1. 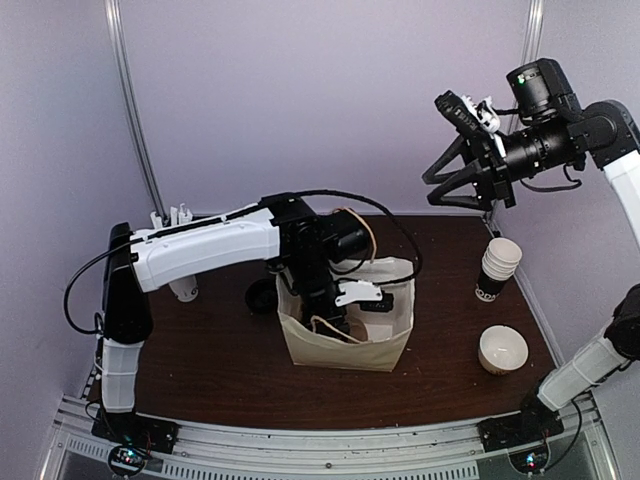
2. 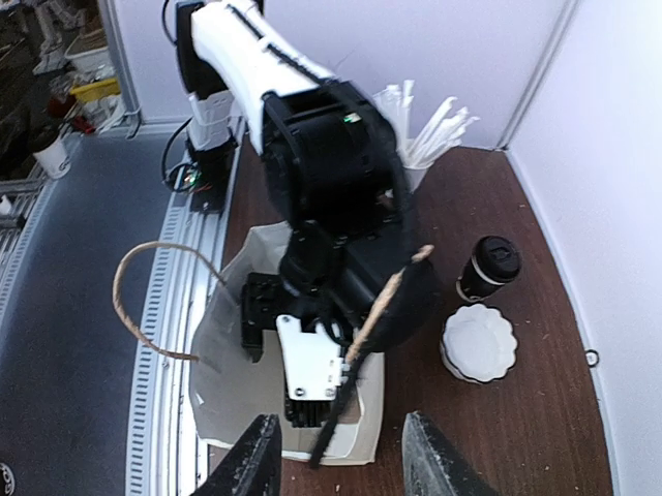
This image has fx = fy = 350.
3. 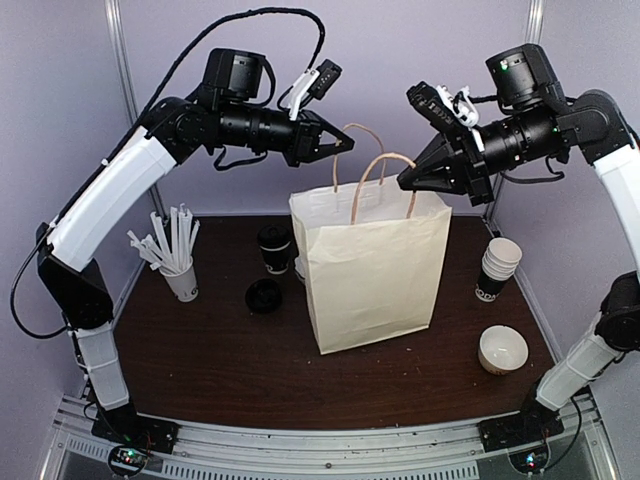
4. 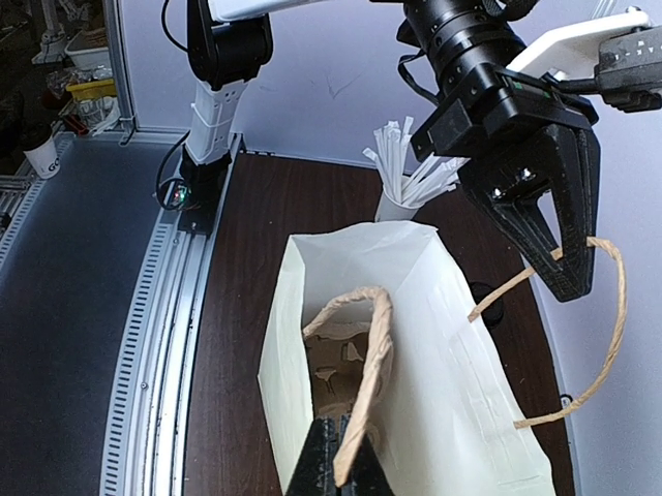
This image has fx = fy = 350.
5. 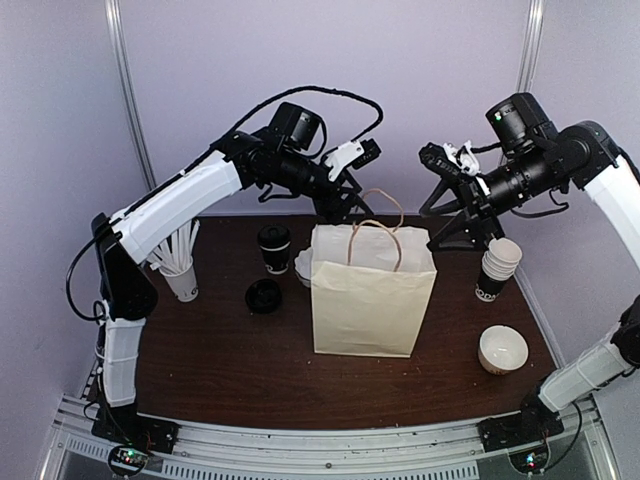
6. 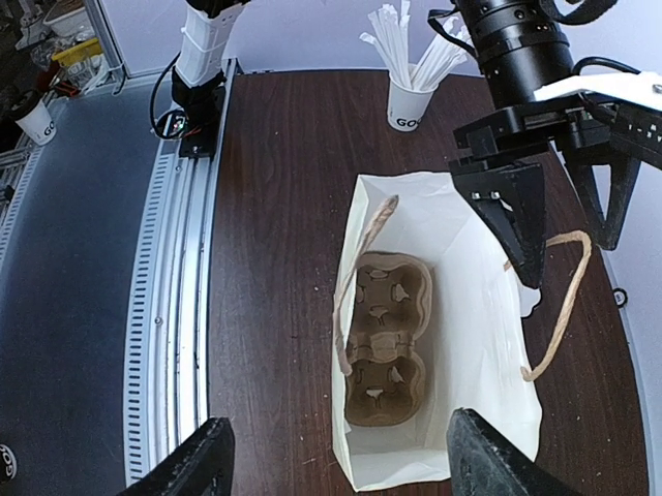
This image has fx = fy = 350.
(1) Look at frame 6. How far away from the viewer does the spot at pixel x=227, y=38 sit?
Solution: approx. 41.5 cm
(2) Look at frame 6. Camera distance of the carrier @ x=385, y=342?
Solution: approx. 39.7 cm
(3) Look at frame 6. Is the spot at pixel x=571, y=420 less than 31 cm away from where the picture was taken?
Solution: nope
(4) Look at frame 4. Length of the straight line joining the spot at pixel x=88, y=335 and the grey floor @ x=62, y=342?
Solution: approx. 5.3 cm
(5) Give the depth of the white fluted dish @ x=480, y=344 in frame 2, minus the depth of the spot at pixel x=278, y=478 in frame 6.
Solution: 17.9 cm
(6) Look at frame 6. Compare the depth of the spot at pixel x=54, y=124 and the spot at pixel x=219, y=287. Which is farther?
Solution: the spot at pixel x=54, y=124
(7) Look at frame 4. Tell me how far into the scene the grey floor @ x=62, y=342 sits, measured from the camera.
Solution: approx. 45.0 cm
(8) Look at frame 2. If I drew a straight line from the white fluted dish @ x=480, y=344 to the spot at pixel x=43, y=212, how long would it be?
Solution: approx. 94.2 cm
